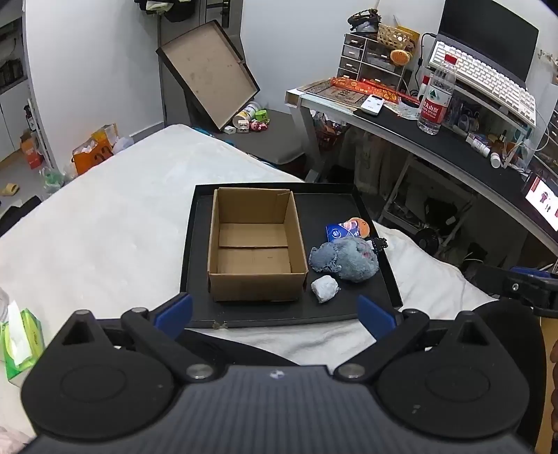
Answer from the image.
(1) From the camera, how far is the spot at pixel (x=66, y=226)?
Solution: Relative to the camera, the spot at pixel (x=66, y=226) sits at a depth of 528 millimetres.
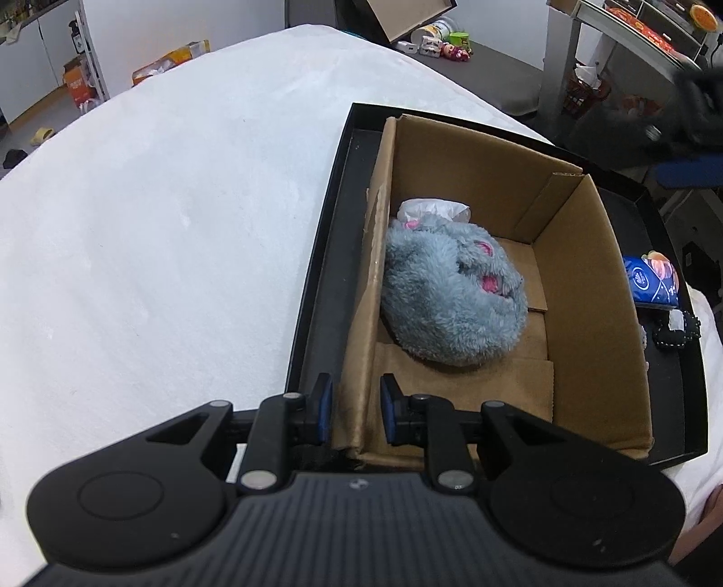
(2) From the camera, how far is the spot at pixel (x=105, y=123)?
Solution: Relative to the camera, the spot at pixel (x=105, y=123) sits at a depth of 359 millimetres.
